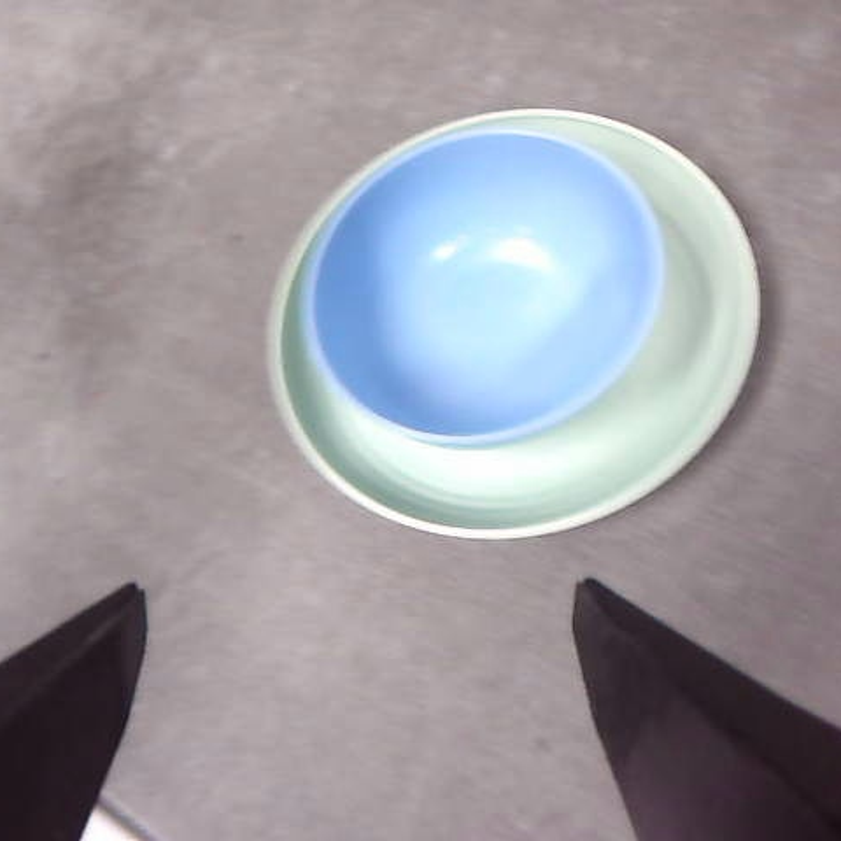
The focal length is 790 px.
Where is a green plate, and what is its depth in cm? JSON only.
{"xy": [565, 477], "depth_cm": 32.3}
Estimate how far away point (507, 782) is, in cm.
29.4
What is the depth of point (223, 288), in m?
0.41
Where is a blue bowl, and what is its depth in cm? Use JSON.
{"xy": [482, 281], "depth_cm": 37.4}
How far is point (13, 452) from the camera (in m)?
0.41
